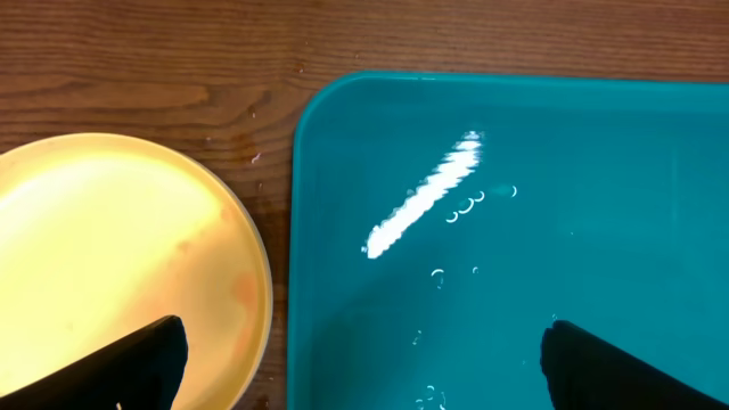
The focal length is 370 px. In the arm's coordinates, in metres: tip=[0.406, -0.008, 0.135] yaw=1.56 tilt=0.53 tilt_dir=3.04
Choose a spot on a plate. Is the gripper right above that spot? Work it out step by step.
Plate: pixel (108, 244)
Going straight down, the gripper lands at: (352, 274)
Offset right in the image: about -0.147 m
Offset up in the image: about 0.018 m
Image right, in the arm's axes = (cos(yaw), sin(yaw)) = (cos(1.56), sin(1.56)) = (0.011, 1.000)
Image up, in the arm's axes = (-sin(yaw), cos(yaw)) = (-1.000, 0.011)
Move = offset right * image right + offset up * image up = -0.147 * (0.011, 1.000) + 0.018 * (-1.000, 0.011) = (-0.020, -0.147) m
New position = tip + move = (0.406, -0.008) + (-0.020, -0.147) = (0.386, -0.155) m
Length of the move = sqrt((-0.020)^2 + (-0.147)^2) = 0.148 m
Lined up (within 0.02 m)? 0.148 >= 0.02, so no
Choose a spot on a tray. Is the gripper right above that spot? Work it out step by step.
Tray: pixel (513, 229)
Going straight down, the gripper lands at: (352, 274)
Offset right in the image: about 0.105 m
Offset up in the image: about 0.029 m
Image right, in the arm's axes = (cos(yaw), sin(yaw)) = (cos(1.56), sin(1.56)) = (0.011, 1.000)
Image up, in the arm's axes = (-sin(yaw), cos(yaw)) = (-1.000, 0.011)
Move = offset right * image right + offset up * image up = 0.105 * (0.011, 1.000) + 0.029 * (-1.000, 0.011) = (-0.028, 0.105) m
New position = tip + move = (0.406, -0.008) + (-0.028, 0.105) = (0.378, 0.097) m
Length of the move = sqrt((-0.028)^2 + 0.105^2) = 0.109 m
Lined up (within 0.02 m)? 0.109 >= 0.02, so no
